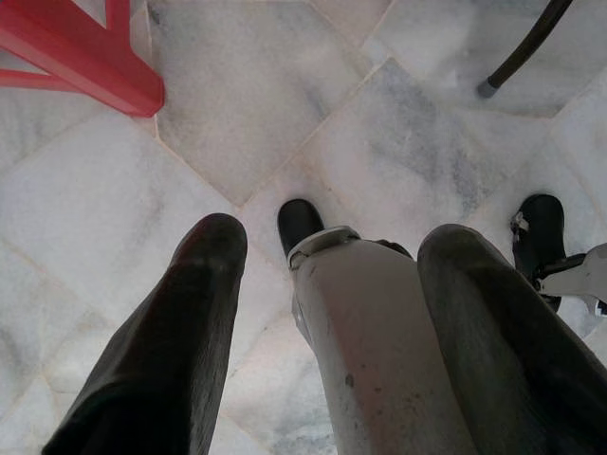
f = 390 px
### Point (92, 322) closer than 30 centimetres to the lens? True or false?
False

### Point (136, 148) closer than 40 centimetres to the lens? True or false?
False

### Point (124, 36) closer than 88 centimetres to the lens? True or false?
True

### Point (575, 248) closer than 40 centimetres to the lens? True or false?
False

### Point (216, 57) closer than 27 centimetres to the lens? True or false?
False

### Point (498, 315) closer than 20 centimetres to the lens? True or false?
True

